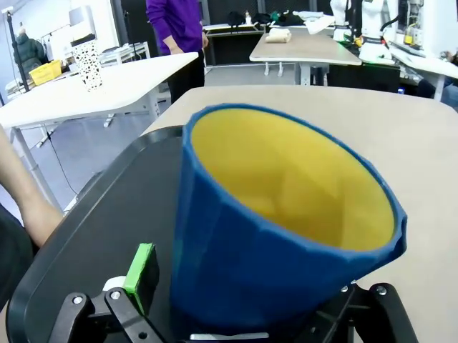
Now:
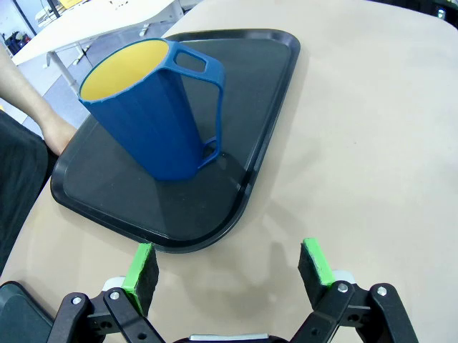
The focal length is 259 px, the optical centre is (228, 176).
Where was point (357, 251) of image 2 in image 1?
out of view
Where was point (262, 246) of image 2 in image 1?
out of view
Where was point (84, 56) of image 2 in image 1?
[47, 140]
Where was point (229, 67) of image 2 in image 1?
hidden
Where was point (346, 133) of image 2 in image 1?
[415, 254]
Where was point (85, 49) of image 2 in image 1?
[50, 132]
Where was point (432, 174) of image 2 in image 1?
out of view
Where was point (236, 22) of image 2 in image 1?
hidden
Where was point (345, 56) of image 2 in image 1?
[377, 158]
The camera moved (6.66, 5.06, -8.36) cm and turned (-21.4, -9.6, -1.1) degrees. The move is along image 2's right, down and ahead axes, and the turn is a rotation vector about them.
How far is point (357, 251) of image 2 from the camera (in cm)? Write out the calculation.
Same point in image 1: out of view, so can't triangulate
Depth by eye ~ 18.0 cm
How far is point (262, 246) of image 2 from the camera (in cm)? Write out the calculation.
Same point in image 1: out of view, so can't triangulate
Depth by eye ~ 20.0 cm
